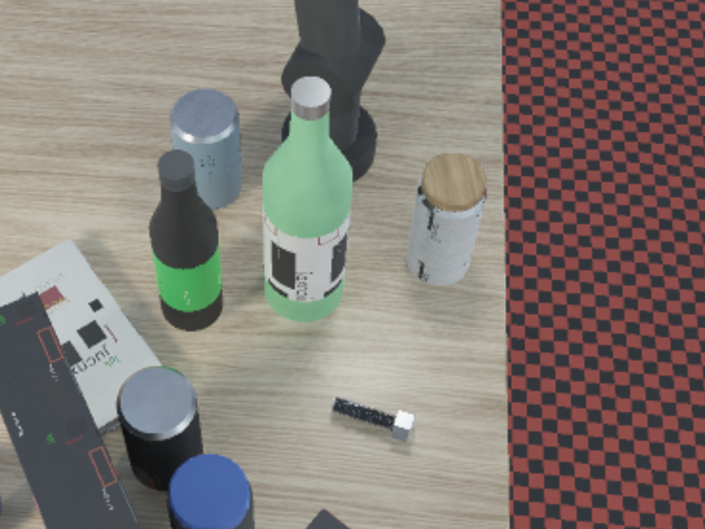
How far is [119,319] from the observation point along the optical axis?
1159 mm

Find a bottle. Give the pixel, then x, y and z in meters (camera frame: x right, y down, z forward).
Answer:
[305, 211], at (-0.039, -0.043, 1.027)

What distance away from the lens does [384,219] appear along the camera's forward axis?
1253mm

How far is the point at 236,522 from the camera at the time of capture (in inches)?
37.60

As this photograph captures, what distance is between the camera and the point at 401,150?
129.7 centimetres

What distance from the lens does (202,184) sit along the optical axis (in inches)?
47.35

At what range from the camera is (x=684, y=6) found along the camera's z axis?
2.640 m

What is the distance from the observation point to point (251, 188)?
1.264 metres

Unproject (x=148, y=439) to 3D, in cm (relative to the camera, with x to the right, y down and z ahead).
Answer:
(-16.3, 14.0, 99.3)

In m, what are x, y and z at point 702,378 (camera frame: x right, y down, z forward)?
(0.585, 0.191, 2.203)

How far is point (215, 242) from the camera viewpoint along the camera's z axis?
3.537ft
